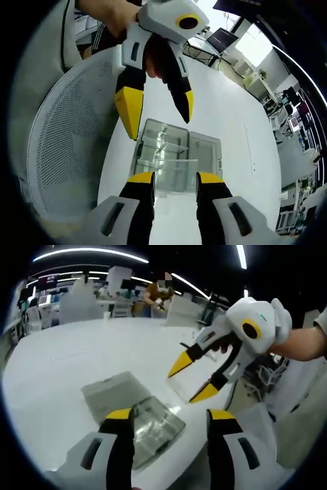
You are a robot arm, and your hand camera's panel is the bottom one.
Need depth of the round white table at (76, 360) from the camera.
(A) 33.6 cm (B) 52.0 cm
A
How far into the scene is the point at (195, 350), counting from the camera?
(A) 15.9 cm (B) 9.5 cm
A
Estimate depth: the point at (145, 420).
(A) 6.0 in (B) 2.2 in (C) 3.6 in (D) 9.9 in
D
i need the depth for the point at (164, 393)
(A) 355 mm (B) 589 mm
A
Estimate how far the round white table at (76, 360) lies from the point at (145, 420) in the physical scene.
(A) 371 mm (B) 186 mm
A
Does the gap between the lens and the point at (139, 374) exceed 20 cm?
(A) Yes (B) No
A
